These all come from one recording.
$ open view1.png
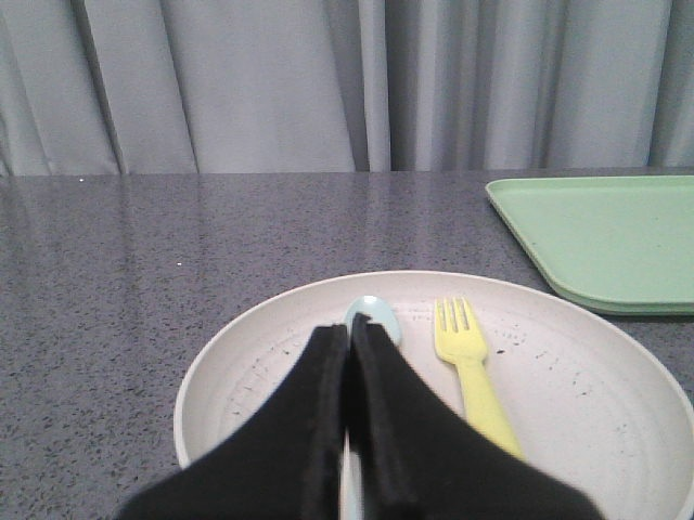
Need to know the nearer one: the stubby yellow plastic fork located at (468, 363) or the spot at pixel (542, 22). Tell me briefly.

It looks like the stubby yellow plastic fork located at (468, 363) is nearer.

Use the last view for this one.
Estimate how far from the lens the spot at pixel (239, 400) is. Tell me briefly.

Around 24.1 cm.

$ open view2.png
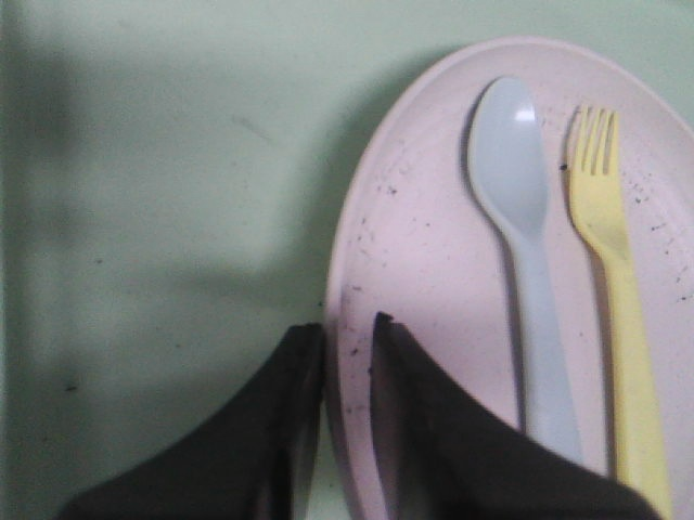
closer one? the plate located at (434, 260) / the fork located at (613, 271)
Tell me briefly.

The plate, by the look of it.

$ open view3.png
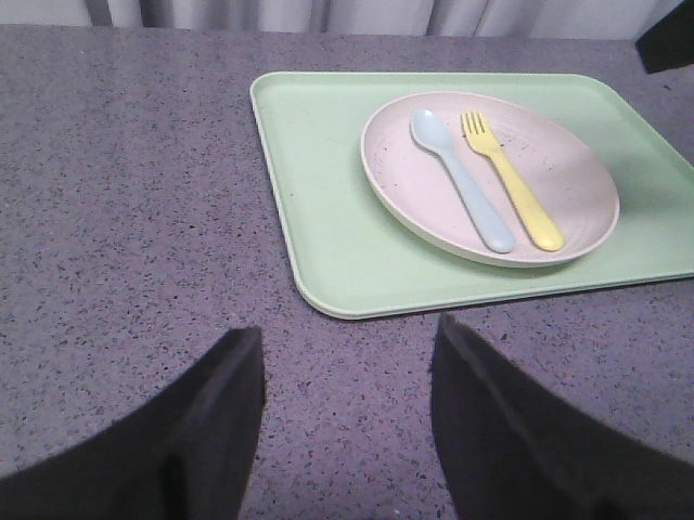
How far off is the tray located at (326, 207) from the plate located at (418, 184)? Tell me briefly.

Looks like 7.9 cm.

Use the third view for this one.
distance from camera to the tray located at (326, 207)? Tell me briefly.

It's 38.8 cm away.

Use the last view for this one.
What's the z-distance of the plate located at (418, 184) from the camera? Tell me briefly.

The plate located at (418, 184) sits about 41.8 cm away.

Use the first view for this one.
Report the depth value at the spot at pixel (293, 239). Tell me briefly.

The spot at pixel (293, 239) sits about 44.7 cm away.

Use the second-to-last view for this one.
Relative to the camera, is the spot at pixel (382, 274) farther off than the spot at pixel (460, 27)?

no

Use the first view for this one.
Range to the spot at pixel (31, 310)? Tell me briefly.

34.3 cm.

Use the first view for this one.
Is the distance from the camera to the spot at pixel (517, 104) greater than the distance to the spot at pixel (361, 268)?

yes

